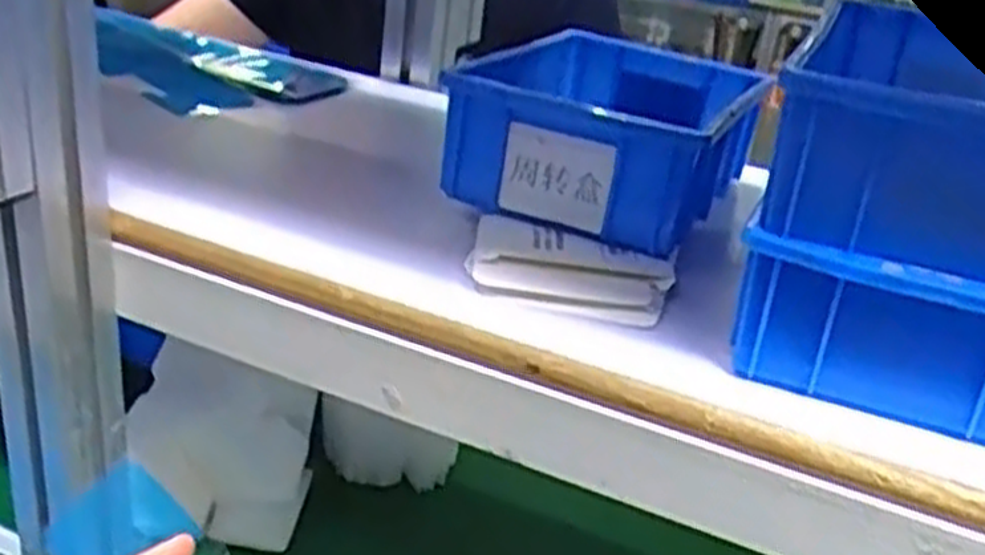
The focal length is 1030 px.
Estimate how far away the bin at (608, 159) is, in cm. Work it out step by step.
Endpoints: (441, 80), (744, 157)
Real span ≈ 16.6 cm
Span in the image = √((744 − 441)² + (157 − 80)²) = 313 px
Depth = focal length × real span ÷ span in the image = 1030 × 16.6 ÷ 313 = 54.6 cm
